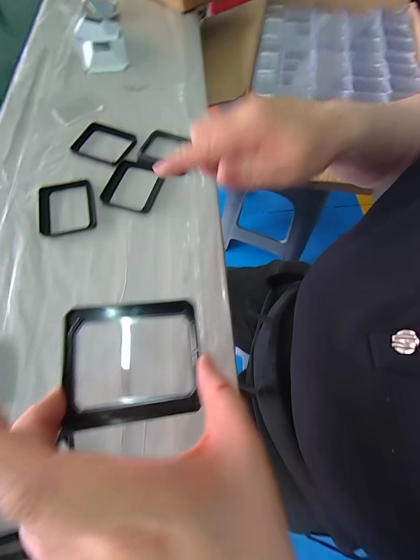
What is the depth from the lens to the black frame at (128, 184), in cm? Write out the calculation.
Opposite edges: (144, 162), (121, 209)
Actual size across the line of sight ~ 7.2 cm
Size in the image = sqrt((144 - 121)**2 + (209 - 162)**2) = 52 px
Focal length ~ 240 px
Depth = focal length * actual size / size in the image = 240 * 7.2 / 52 = 33.2 cm
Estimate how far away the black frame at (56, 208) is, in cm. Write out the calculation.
Opposite edges: (38, 208), (95, 208)
Actual size across the line of sight ~ 7.5 cm
Size in the image = 95 - 38 = 57 px
Depth = focal length * actual size / size in the image = 240 * 7.5 / 57 = 31.6 cm
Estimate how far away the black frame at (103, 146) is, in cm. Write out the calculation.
Opposite edges: (79, 136), (130, 152)
Actual size across the line of sight ~ 7.9 cm
Size in the image = sqrt((130 - 79)**2 + (152 - 136)**2) = 53 px
Depth = focal length * actual size / size in the image = 240 * 7.9 / 53 = 35.8 cm
